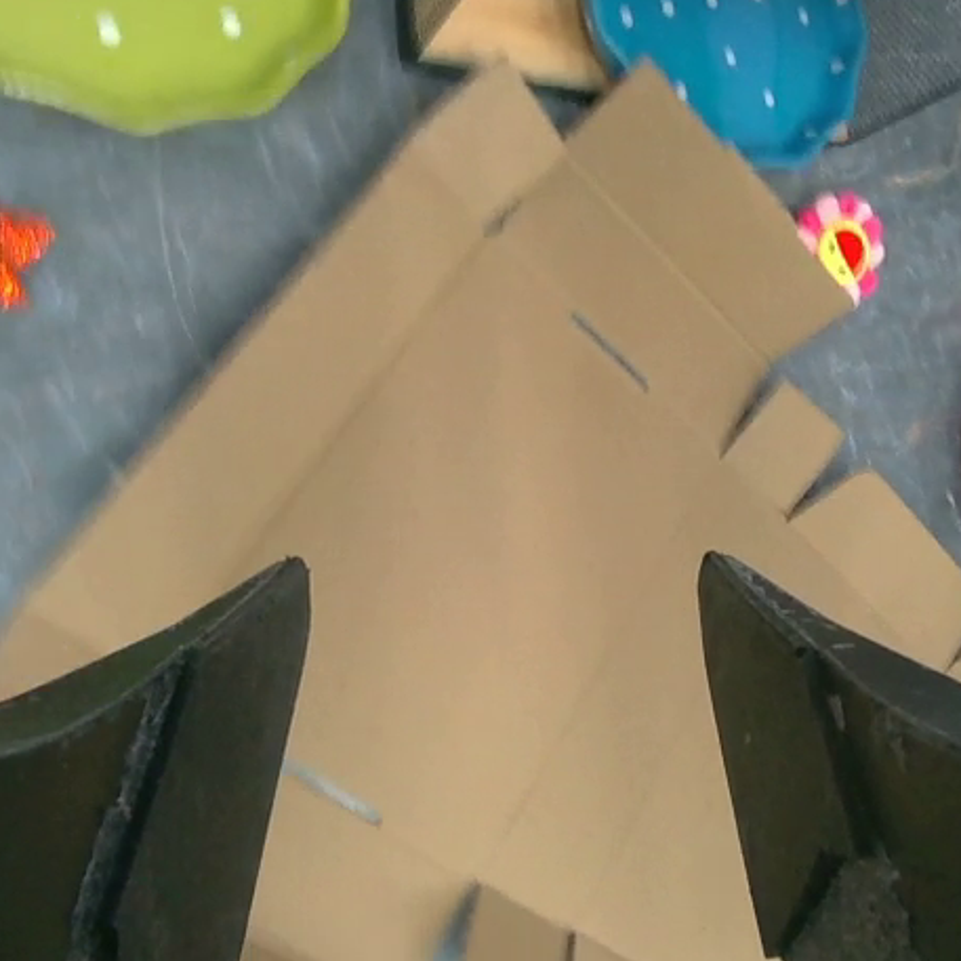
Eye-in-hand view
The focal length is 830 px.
Horizontal move in the image needed to bring the green plate seen at (144, 51) to the paper box seen at (484, 411): right.
The answer for where the paper box seen at (484, 411) is vertically in the image relative to the blue plate seen at (760, 47) is down.
Carrying the blue plate seen at (760, 47) to the green plate seen at (144, 51) means a horizontal move to the left in the frame.
